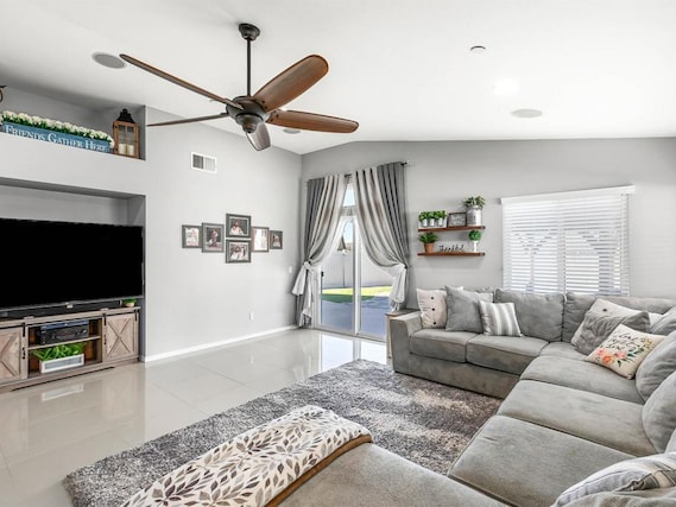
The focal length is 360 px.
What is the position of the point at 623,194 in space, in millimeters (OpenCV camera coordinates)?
(3031, -632, 3933)

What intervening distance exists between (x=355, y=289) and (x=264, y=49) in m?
4.00

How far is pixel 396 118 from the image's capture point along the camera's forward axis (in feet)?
13.9

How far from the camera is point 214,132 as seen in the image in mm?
5179

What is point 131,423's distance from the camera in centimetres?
291

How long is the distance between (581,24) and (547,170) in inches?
98.7

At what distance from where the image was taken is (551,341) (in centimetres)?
365

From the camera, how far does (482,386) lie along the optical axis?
11.4ft

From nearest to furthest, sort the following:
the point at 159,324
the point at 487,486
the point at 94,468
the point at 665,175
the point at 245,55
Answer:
the point at 487,486 < the point at 94,468 < the point at 245,55 < the point at 665,175 < the point at 159,324

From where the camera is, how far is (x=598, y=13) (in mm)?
1992

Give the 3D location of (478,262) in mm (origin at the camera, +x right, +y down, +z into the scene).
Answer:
(1835, 126, 4813)

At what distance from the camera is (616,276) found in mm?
4001

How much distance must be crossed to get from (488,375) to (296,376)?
77.7 inches

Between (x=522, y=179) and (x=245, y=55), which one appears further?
(x=522, y=179)

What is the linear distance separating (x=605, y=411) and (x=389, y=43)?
2663mm

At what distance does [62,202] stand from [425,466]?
185 inches

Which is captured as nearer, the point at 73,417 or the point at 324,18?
the point at 324,18

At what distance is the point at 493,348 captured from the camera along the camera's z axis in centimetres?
342

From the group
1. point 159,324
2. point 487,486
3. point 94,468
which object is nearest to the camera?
point 487,486

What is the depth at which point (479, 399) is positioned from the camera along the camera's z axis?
11.0ft

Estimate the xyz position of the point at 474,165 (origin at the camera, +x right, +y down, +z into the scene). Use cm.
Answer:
(179, -115, 481)

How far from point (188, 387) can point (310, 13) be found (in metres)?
3.48
